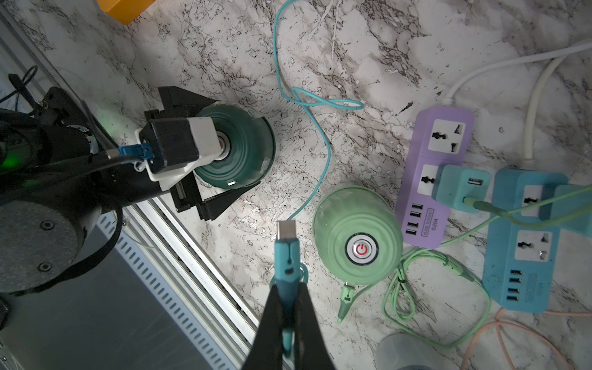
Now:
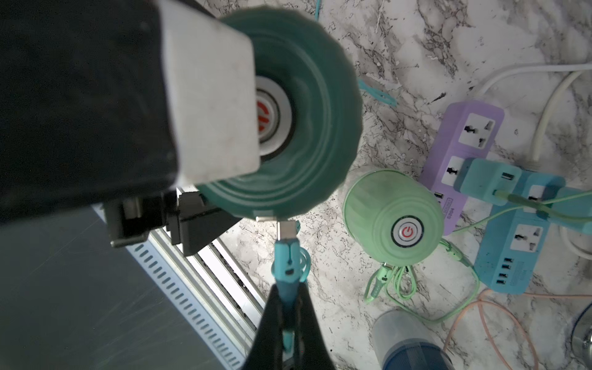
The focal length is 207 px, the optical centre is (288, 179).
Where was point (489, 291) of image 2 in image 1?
[506, 310]
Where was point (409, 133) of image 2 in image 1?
[381, 146]
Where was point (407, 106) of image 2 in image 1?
[375, 120]
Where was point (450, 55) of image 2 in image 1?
[410, 66]
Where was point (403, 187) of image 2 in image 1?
[353, 204]
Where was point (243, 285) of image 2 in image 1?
[241, 309]
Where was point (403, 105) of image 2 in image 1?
[370, 120]
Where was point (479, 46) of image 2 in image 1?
[439, 51]
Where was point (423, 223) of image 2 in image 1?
[376, 239]
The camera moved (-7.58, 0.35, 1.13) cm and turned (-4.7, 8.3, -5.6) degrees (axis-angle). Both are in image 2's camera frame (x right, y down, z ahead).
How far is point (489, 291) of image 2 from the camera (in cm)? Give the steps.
Same point in image 1: (506, 310)
Lens distortion: small, but non-square pixels can throw off triangulation
Depth by eye ≈ 32.2 cm
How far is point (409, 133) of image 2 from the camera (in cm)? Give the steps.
Same point in image 1: (381, 146)
Lens distortion: small
With the camera's turn undone = (381, 146) rotated by (4.7, -8.3, 5.6) degrees = (351, 138)
Parallax in x = 351 - 409 = -58 px
Pixels from centre = 351 - 288 = 63 px
Depth = (focal length * move right - pixels from centre * move ahead) / parallax = (207 * (-7.58) - 63 * 1.13) / (-58) = (-1569.06 - 71.19) / (-58) = -1640.25 / (-58) = 28.3 cm
